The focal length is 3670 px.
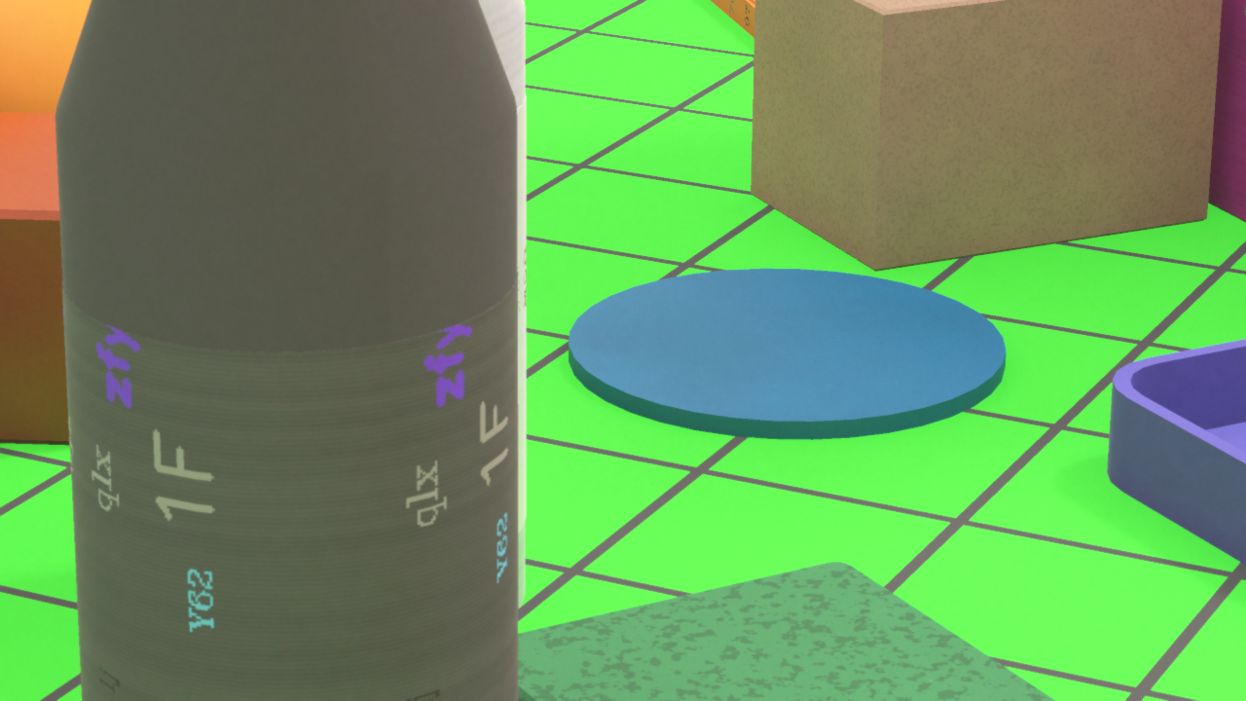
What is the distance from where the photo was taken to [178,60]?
1.487 feet

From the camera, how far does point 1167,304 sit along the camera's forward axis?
2.685 ft

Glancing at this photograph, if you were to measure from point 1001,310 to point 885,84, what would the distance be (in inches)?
2.24

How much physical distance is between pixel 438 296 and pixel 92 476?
5.3cm

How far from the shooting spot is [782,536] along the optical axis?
69.5cm

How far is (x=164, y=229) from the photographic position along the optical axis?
45.7 cm

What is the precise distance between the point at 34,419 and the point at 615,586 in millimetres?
133

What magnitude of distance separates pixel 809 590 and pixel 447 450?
12.7 centimetres

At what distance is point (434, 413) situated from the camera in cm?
47.0

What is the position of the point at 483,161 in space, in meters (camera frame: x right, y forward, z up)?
(-0.018, 0.466, 0.024)

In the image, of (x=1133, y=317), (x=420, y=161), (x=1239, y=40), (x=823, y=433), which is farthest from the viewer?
(x=1239, y=40)

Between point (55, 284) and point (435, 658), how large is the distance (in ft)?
0.851

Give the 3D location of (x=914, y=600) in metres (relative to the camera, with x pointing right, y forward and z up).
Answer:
(0.053, 0.668, -0.045)

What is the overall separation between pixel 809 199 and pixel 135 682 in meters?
0.400

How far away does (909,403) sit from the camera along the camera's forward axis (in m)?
0.749

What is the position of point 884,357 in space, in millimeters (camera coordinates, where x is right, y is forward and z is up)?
(55, 774, -2)

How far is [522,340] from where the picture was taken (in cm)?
64.7

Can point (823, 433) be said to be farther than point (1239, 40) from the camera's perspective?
No

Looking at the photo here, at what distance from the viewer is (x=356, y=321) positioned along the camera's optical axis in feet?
1.509

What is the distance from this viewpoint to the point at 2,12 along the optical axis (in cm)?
80.3

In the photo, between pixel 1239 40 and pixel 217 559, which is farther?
pixel 1239 40

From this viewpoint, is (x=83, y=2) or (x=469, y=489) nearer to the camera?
(x=469, y=489)

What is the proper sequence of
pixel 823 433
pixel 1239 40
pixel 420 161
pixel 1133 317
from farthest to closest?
pixel 1239 40 > pixel 1133 317 > pixel 823 433 > pixel 420 161
